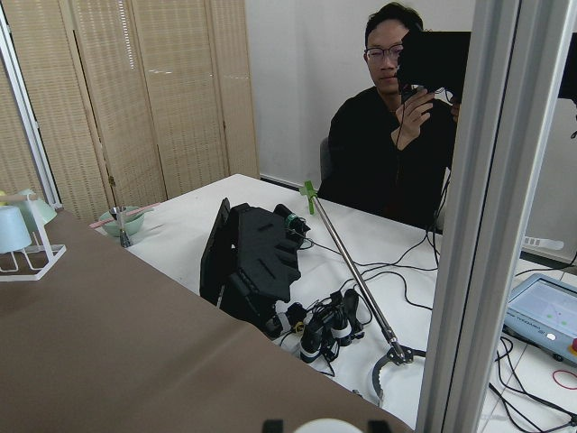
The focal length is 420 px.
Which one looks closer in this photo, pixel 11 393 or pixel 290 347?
pixel 11 393

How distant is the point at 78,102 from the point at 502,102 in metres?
1.619

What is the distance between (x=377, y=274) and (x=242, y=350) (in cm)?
47.5

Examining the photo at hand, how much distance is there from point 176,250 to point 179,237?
0.241ft

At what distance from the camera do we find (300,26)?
2.673 meters

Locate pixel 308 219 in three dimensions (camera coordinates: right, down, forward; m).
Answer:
(0.061, 0.014, 1.327)

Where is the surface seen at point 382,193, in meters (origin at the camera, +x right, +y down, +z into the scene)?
(0.308, -0.072, 1.378)

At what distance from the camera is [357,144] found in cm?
137.8

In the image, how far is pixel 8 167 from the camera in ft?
5.114

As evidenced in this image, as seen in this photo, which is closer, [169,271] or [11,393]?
[11,393]

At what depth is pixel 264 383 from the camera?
63.0cm

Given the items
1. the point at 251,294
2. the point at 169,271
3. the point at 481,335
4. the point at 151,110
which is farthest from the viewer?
the point at 151,110

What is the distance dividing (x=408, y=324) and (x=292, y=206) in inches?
25.19

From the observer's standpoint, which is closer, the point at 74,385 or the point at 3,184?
the point at 74,385

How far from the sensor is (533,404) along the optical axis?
0.694 m

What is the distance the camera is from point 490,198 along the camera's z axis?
34.9cm

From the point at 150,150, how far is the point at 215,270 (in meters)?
1.334

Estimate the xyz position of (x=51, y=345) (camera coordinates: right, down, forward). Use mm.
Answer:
(-415, 227, 727)

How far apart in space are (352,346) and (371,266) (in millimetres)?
301

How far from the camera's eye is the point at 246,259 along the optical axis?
859 mm

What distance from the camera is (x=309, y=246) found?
118.3 centimetres

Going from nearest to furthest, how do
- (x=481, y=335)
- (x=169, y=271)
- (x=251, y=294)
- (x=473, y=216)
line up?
(x=473, y=216), (x=481, y=335), (x=251, y=294), (x=169, y=271)

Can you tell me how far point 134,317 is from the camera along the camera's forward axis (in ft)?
2.569
